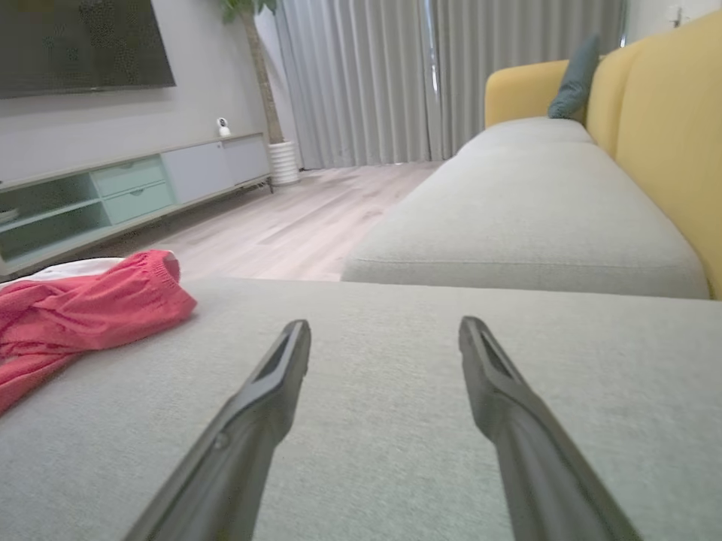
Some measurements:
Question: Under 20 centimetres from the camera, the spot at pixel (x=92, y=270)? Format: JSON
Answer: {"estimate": false}

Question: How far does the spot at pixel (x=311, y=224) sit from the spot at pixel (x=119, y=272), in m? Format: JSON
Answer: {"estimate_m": 1.788}

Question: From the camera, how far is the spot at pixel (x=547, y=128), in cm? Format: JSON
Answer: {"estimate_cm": 173.0}

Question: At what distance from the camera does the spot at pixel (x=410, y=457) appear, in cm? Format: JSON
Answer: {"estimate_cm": 20.1}

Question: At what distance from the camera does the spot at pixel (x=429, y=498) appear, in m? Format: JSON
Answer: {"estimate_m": 0.178}

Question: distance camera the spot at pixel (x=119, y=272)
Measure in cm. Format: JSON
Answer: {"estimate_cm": 40.6}

